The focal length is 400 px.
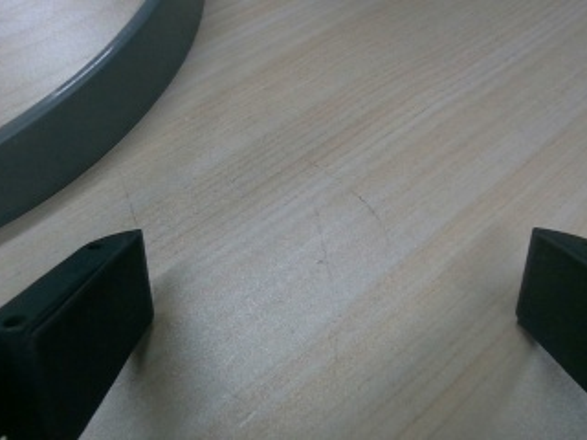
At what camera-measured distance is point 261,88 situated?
13.3cm

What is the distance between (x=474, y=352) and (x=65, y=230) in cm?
11.1

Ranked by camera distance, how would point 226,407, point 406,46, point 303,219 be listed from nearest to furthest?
1. point 226,407
2. point 303,219
3. point 406,46

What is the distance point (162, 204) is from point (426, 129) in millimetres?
84

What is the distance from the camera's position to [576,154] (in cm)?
12.0

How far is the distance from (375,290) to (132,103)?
0.297ft

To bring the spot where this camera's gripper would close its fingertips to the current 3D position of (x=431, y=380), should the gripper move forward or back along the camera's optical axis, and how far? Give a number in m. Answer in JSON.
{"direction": "back", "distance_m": 0.022}

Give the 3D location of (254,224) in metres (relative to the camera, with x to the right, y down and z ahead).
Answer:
(-0.011, 0.001, 0.110)

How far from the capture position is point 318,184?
0.116 meters

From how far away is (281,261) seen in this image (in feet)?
0.345

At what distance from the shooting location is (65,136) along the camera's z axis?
108 mm

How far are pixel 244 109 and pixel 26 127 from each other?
0.060 meters

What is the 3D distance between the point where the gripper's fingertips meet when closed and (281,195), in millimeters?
22

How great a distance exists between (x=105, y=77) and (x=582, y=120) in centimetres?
14.6

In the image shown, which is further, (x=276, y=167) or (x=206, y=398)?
(x=276, y=167)

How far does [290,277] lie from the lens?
10.3cm

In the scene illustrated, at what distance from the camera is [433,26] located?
147 millimetres

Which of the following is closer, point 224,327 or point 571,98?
point 224,327

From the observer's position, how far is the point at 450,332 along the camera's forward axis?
96mm

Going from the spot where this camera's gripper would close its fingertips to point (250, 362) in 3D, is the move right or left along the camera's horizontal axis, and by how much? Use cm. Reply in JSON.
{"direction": "left", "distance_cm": 2.3}

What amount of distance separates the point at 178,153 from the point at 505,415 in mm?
110

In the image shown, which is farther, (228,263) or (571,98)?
(571,98)

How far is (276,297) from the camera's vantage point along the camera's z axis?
0.331 ft

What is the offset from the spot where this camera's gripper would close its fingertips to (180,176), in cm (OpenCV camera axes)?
(-4.6, -2.0, 0.5)

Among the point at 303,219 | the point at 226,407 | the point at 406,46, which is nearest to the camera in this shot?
the point at 226,407

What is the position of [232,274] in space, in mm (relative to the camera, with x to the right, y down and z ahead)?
(-16, 14, 104)

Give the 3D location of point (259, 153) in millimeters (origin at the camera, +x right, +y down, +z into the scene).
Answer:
(-10, -20, 121)
